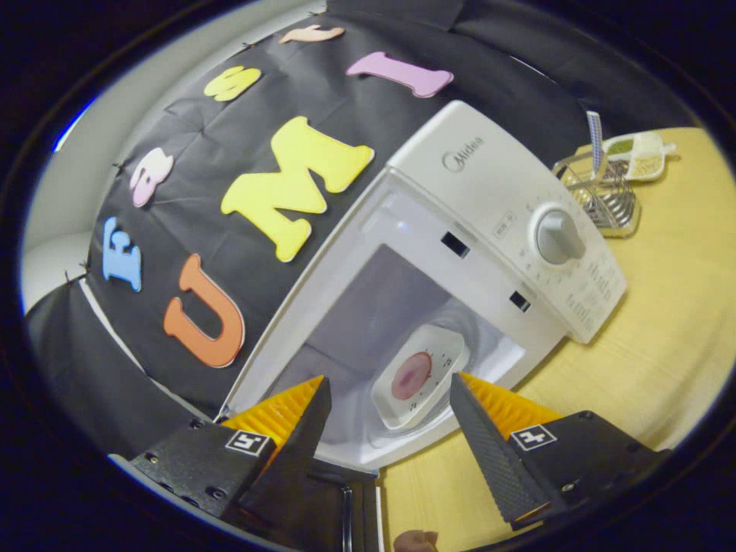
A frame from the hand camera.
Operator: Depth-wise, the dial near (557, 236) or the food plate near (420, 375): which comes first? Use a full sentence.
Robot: The nearer to the camera, of the dial near (557, 236) and the food plate near (420, 375), is the dial.
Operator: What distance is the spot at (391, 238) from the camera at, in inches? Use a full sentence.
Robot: Looking through the camera, the spot at (391, 238) is about 6.6 inches away.
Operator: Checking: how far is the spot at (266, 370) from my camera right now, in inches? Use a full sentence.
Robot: The distance between the camera and the spot at (266, 370) comes out to 7.8 inches.
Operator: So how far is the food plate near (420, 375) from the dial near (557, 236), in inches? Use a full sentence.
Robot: In the real scene, the food plate near (420, 375) and the dial near (557, 236) are separated by 10.6 inches, point to point.
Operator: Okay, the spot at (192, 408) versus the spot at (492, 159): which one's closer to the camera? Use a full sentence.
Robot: Between the spot at (192, 408) and the spot at (492, 159), the one more in the foreground is the spot at (492, 159).
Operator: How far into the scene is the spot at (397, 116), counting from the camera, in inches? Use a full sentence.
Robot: In this image, the depth of the spot at (397, 116) is roughly 17.6 inches.
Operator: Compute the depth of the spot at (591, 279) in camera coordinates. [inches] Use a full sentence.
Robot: The spot at (591, 279) sits 5.5 inches from the camera.
